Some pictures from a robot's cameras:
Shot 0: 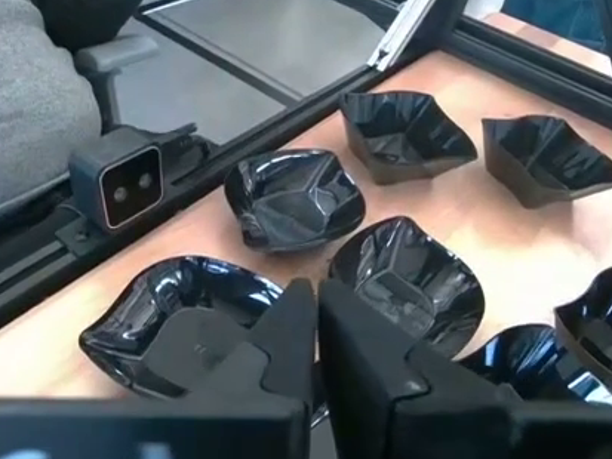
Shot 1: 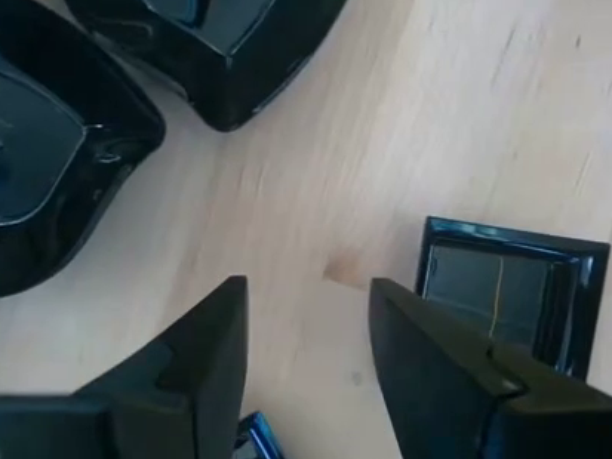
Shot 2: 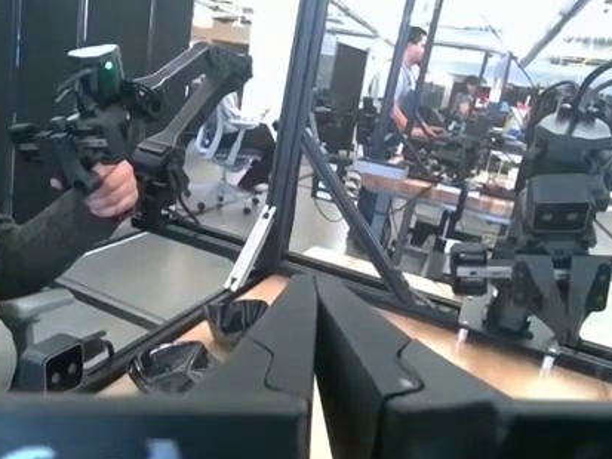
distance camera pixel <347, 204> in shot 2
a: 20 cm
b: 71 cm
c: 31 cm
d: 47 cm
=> b
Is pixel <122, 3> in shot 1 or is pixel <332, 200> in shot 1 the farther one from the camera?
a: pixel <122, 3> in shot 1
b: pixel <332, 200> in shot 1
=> b
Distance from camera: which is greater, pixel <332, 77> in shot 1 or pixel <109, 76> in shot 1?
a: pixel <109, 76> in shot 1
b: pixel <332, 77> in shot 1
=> b
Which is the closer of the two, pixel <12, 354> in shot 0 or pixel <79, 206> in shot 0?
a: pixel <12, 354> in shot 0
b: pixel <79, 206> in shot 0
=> a
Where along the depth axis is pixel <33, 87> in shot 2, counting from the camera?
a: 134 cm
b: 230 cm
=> b
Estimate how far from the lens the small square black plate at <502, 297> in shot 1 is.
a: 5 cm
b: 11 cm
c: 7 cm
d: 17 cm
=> d
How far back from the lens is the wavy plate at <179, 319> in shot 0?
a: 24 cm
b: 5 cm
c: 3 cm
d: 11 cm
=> a
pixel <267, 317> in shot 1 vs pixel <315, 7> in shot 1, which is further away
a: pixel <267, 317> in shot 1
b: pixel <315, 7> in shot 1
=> a
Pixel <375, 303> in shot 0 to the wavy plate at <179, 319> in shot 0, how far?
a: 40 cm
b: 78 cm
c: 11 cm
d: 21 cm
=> c
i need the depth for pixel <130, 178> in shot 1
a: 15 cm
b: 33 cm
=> a
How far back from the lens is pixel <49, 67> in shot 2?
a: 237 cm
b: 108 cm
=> a
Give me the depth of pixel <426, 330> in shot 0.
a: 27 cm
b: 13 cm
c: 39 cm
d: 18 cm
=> a
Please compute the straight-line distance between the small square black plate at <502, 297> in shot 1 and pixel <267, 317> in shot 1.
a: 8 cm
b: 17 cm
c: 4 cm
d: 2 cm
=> a
